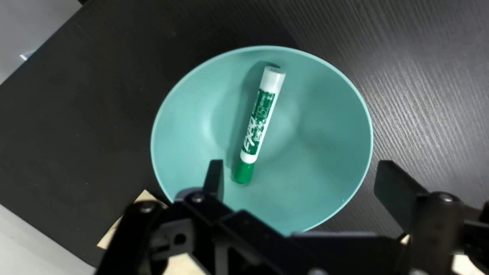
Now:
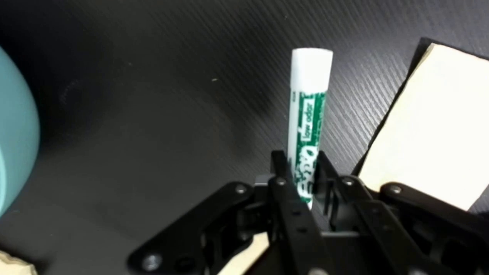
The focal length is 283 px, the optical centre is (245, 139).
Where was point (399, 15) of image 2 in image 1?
out of view
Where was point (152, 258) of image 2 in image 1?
on the gripper
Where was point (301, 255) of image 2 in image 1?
on the gripper
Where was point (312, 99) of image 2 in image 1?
moved
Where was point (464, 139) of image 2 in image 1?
out of view
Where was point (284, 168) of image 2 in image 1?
on the gripper
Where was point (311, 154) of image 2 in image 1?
moved
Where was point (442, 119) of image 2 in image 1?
out of view
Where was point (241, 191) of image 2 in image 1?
on the gripper
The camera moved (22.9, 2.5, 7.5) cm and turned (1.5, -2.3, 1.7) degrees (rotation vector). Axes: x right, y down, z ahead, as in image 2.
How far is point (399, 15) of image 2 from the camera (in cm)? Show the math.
Same point in image 1: out of view, so can't triangulate
Depth ≈ 17.7 cm
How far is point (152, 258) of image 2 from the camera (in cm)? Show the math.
Same point in image 1: it moves with the camera, so can't triangulate
Depth ≈ 8.2 cm
